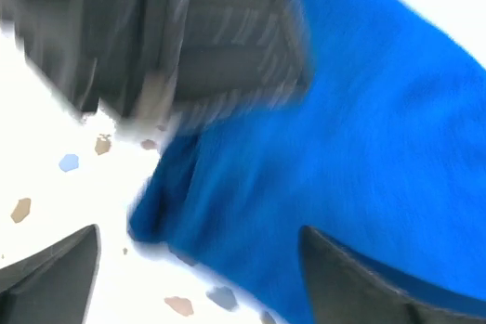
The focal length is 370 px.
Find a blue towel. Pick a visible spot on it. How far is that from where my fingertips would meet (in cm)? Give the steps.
Where the fingertips would meet: pixel (198, 235), depth: about 14.9 cm
Blue towel: pixel (378, 162), depth: about 17.3 cm
Ahead = object depth - fingertip depth = 17.3 - 14.9 = 2.4 cm
Right of the fingertips: about 8.6 cm
Down from the fingertips: about -3.2 cm
Total distance = sqrt(ahead^2 + right^2 + down^2) = sqrt(2.4^2 + 8.6^2 + (-3.2)^2) = 9.5 cm
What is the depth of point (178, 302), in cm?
21.6
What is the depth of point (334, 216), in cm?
18.1
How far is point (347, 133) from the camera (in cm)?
17.5
